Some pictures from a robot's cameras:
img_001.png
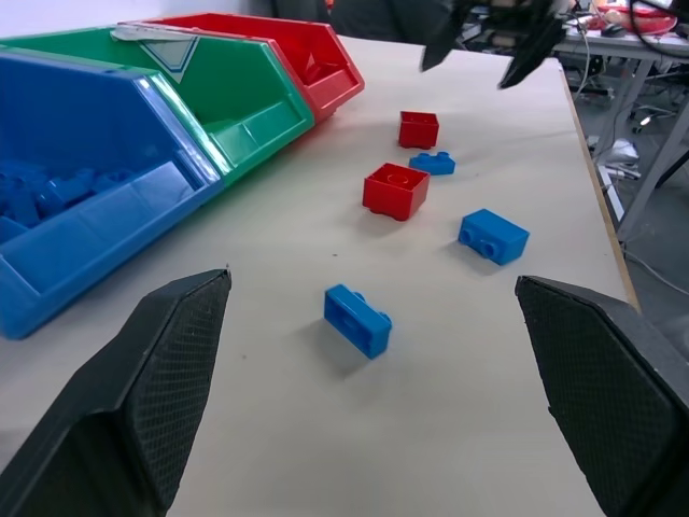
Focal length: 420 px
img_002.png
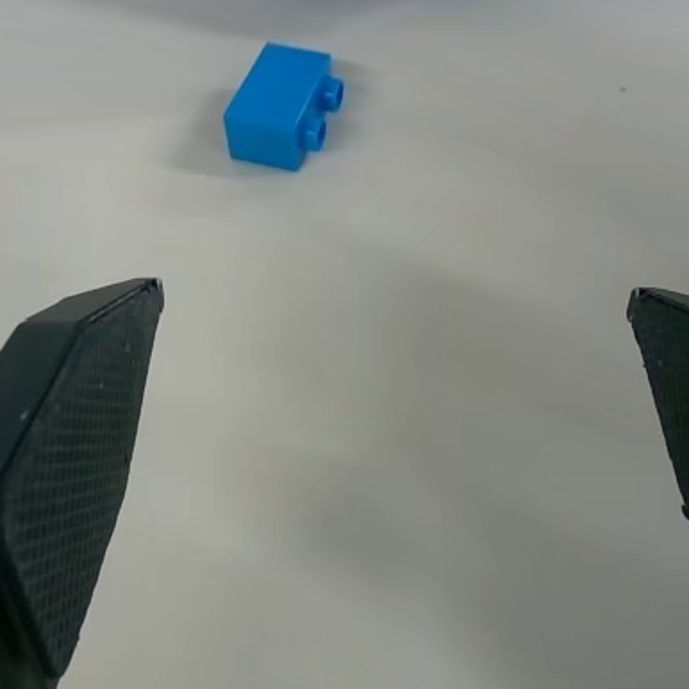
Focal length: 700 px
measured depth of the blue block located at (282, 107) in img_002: 183 mm
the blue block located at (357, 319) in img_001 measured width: 18 mm
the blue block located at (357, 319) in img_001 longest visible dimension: 35 mm
